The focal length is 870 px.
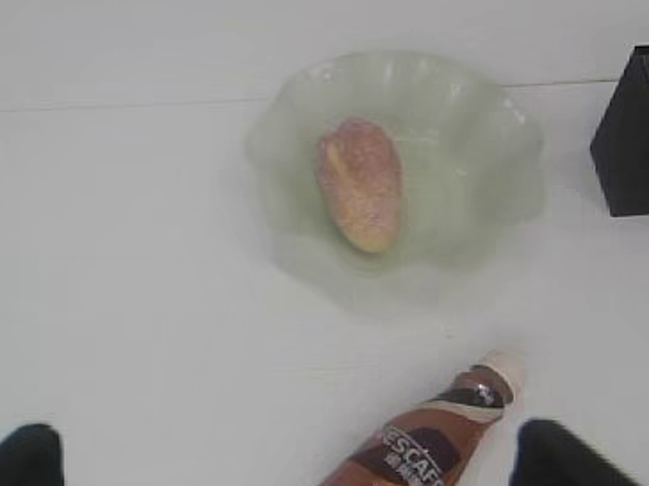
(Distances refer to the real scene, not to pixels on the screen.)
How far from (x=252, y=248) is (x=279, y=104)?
0.113 meters

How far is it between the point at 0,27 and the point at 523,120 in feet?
1.544

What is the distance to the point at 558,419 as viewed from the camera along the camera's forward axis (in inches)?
23.37

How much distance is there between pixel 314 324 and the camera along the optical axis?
62.6 cm

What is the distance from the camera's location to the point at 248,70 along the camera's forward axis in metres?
0.765

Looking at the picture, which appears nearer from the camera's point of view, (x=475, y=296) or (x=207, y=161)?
(x=475, y=296)

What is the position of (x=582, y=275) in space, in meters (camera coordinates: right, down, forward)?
(0.188, 0.024, 0.657)

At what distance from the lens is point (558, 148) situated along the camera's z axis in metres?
0.724

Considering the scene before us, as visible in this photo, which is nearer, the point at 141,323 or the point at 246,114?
the point at 141,323

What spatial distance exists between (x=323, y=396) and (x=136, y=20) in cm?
40.7

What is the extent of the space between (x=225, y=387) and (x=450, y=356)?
0.157 meters

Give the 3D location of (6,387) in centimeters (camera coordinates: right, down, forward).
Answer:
(-21.9, 10.0, 59.3)

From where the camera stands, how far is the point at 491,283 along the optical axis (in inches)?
25.63

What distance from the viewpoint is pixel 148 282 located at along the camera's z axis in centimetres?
64.3

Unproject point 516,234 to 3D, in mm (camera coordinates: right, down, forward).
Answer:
(145, -7, 676)

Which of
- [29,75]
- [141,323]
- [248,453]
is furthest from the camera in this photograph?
[29,75]

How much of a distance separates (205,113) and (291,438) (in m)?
0.298

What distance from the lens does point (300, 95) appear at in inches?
27.03

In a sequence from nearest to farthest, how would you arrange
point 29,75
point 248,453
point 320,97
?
point 248,453 → point 320,97 → point 29,75

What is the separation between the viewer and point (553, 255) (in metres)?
0.666

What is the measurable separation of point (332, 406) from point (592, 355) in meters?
0.185

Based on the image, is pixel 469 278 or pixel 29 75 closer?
pixel 469 278

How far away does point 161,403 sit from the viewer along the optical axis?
59.0 centimetres
